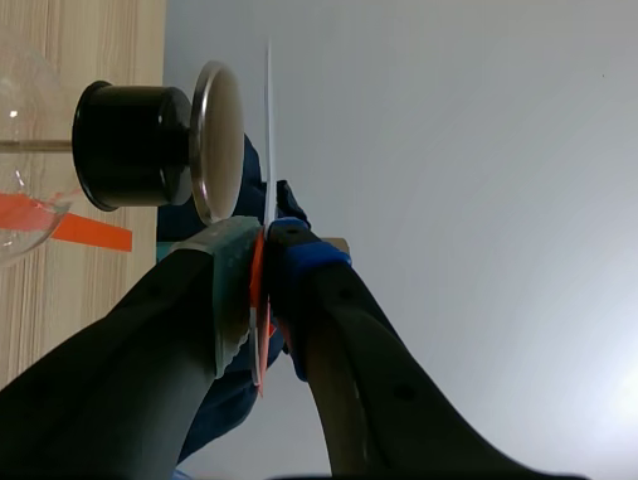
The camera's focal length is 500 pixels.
Query: Tell me the distance from the viewpoint to the spot at (x=140, y=326).
A. 4.8 in B. 3.0 in
Result: B
Query: Tell me the distance from the viewpoint to the spot at (x=79, y=260).
A. 8.9 in B. 14.0 in
Result: B
Query: Tell me the distance from the viewpoint to the spot at (x=288, y=209).
A. 55.4 in B. 25.6 in
Result: B
Query: Tell me the distance from the viewpoint to the spot at (x=384, y=165).
A. 19.7 in B. 41.6 in
Result: B
Query: Tell me the distance from the viewpoint to the spot at (x=412, y=431).
A. 5.3 in B. 11.5 in C. 2.4 in D. 1.1 in
Result: C
